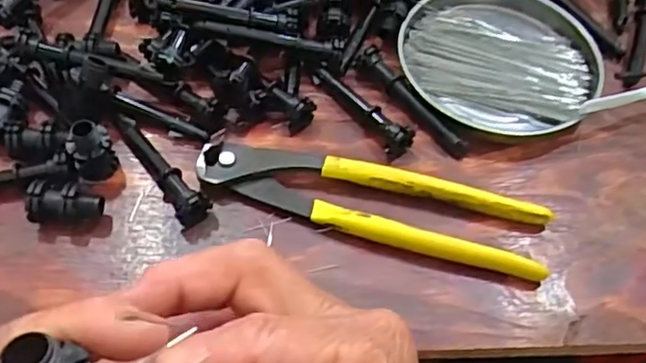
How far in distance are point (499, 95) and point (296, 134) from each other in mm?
139

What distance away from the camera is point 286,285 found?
0.696 feet

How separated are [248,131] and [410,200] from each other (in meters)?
0.111

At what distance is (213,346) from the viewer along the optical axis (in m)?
0.189

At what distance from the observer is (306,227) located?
0.359 m

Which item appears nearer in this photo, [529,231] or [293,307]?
[293,307]

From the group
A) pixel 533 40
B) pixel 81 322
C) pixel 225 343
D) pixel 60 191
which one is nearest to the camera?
pixel 81 322

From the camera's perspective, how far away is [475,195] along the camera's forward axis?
362mm

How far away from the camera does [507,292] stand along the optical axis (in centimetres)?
34.7

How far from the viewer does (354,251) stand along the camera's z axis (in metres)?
0.353

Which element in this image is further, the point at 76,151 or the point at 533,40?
the point at 533,40

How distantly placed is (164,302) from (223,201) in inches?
6.44

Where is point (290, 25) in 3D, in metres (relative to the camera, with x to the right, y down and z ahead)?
(-0.021, -0.101, 0.402)

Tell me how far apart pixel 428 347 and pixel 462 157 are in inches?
4.82

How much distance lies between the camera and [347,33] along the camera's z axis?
425 millimetres

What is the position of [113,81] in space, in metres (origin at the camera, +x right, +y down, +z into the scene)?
(-0.137, -0.065, 0.406)

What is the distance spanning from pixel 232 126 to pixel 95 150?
8.7 cm

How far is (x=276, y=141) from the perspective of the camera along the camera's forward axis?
1.286 ft

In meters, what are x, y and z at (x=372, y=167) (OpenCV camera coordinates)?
(0.029, -0.008, 0.365)

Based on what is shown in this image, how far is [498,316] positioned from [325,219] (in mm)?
108

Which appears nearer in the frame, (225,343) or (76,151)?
(225,343)

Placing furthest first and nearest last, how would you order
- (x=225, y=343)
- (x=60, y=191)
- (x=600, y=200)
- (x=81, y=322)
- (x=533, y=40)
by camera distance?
(x=533, y=40)
(x=600, y=200)
(x=60, y=191)
(x=225, y=343)
(x=81, y=322)

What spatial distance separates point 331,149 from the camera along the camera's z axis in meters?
0.391
